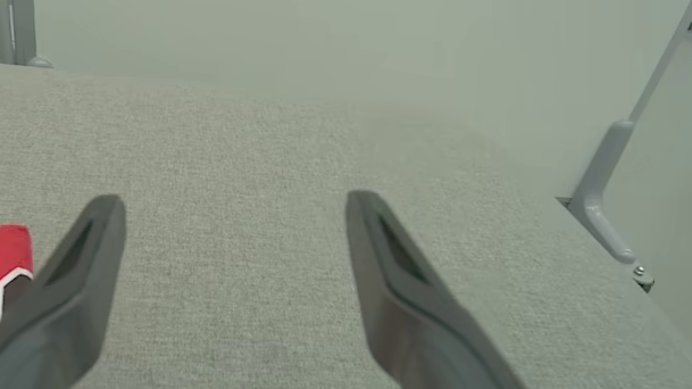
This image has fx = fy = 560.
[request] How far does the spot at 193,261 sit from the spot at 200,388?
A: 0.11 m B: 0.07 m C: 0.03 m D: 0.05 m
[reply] B
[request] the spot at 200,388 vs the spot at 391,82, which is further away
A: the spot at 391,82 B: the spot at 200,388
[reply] A
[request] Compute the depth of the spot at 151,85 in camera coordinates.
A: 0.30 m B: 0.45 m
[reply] B
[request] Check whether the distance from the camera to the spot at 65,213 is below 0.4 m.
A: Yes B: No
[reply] A
